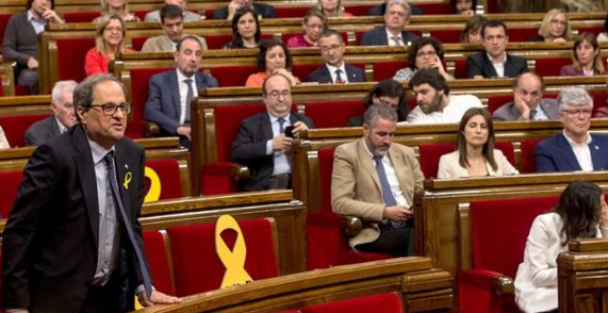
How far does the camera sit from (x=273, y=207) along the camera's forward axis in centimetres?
755

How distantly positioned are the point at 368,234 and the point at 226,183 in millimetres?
1207

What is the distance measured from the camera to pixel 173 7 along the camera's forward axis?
13.2 m

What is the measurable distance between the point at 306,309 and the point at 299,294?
0.06 metres

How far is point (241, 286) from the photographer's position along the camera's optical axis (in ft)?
17.3

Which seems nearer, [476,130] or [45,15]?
[476,130]

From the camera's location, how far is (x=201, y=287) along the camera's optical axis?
278 inches

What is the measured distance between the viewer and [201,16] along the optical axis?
15.5 m

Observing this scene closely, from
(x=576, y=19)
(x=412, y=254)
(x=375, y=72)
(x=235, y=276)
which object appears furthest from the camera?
(x=576, y=19)

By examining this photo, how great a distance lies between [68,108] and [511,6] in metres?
9.11

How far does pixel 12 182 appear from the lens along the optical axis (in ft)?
28.1

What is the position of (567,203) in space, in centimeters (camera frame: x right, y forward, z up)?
(73, 782, -13)

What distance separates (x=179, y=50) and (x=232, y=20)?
5.23 feet

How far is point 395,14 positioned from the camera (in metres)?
14.0

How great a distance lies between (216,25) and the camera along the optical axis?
14.0 m

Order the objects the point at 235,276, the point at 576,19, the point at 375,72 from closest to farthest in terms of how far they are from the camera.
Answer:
the point at 235,276
the point at 375,72
the point at 576,19

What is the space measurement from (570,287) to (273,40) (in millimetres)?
5602

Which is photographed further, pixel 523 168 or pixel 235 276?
pixel 523 168

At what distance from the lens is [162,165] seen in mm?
8959

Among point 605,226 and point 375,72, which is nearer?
point 605,226

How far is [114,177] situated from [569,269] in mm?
1472

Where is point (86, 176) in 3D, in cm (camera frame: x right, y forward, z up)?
(-44, 564, -4)

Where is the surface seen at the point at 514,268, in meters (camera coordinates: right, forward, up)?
(0.62, 8.29, -0.33)
